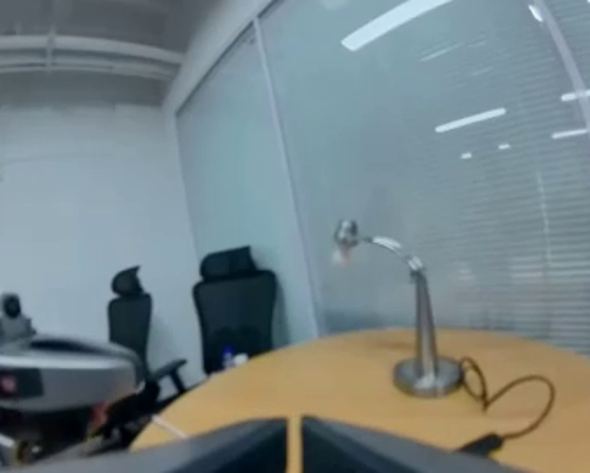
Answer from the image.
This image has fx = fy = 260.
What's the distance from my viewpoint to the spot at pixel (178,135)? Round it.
Roughly 204 cm.
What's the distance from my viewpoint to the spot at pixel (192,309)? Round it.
Roughly 194 cm.
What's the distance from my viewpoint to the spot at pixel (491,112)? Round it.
Roughly 66 cm.
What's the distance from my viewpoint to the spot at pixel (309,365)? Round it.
Roughly 67 cm.
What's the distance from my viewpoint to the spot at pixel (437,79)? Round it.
Roughly 76 cm.
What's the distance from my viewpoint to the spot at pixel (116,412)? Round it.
Roughly 100 cm.
